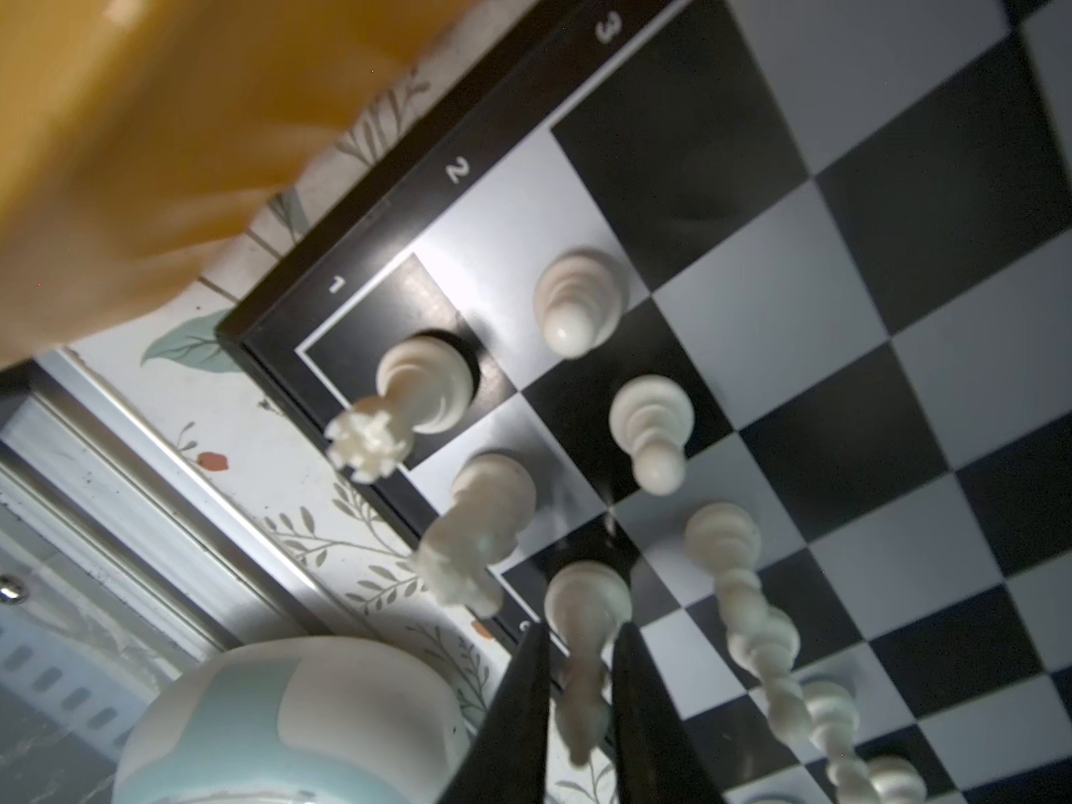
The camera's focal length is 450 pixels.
If this photo were rotated 360 degrees, which side would the pawn be on, left or right?
[a] right [b] left
=> [a] right
If this image were mirrored left-to-right, would the knight then be to the left or right of the pawn?
[a] right [b] left
=> [a] right
